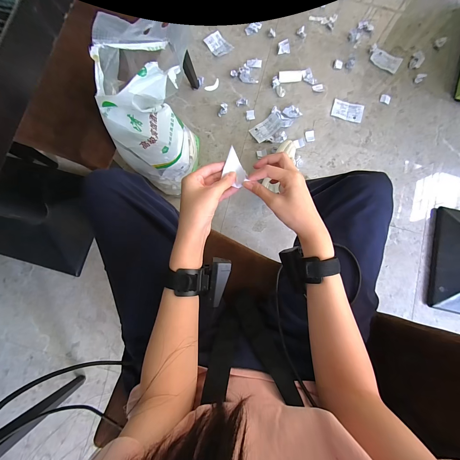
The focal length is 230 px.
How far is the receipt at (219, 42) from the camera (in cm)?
102.8
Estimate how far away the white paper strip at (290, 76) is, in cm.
99.1
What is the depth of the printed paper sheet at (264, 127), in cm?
96.4
